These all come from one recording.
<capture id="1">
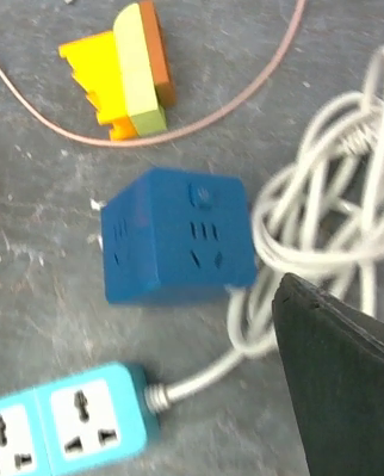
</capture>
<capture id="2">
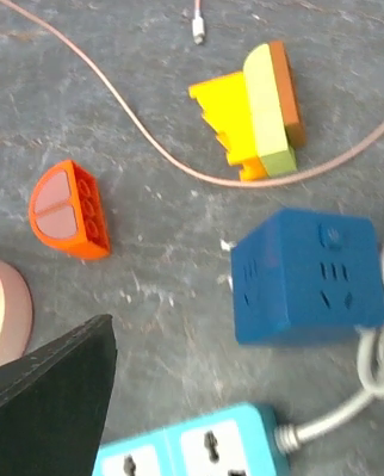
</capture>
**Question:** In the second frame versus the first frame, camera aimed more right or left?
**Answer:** Left.

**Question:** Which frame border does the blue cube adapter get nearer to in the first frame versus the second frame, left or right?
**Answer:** Left.

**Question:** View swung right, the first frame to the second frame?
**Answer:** No.

